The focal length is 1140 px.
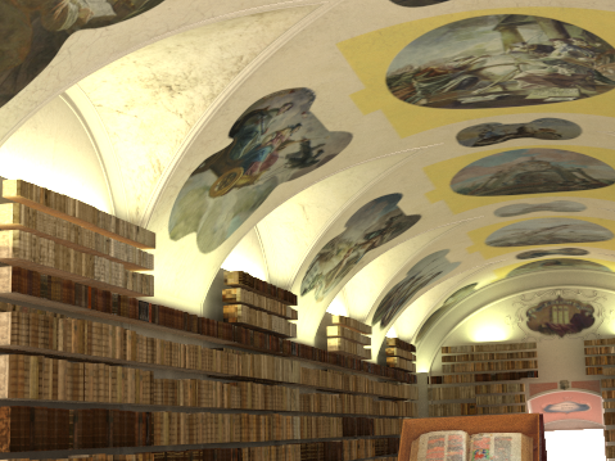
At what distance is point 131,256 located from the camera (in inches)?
622

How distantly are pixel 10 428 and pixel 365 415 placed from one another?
834 inches

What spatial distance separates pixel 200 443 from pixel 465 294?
2249 centimetres

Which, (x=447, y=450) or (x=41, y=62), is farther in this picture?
(x=41, y=62)

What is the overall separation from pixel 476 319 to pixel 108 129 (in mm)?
26459

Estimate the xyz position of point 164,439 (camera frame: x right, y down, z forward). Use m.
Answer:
(-1.99, 2.96, 16.46)

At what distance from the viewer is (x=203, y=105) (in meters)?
16.0

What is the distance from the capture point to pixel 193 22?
13.7 m

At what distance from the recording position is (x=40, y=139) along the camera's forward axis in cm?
1492

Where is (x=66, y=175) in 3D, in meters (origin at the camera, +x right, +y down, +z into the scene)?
(-3.16, -0.73, 15.55)

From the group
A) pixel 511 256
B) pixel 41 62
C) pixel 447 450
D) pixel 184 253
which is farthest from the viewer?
pixel 511 256

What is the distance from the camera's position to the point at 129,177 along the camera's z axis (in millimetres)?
16793

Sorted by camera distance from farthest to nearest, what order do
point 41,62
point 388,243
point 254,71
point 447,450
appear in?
1. point 388,243
2. point 254,71
3. point 41,62
4. point 447,450

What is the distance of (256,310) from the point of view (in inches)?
865

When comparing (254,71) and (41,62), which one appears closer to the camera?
(41,62)

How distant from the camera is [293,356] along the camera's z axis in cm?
2392

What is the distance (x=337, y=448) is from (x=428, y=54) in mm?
12471

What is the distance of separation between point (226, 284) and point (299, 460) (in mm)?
4912

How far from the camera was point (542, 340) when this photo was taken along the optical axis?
4013cm

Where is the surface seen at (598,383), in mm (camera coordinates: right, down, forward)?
(10281, 5415, 39384)

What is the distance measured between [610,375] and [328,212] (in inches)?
771

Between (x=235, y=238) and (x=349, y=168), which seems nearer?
(x=235, y=238)

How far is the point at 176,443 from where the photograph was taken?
17.0m
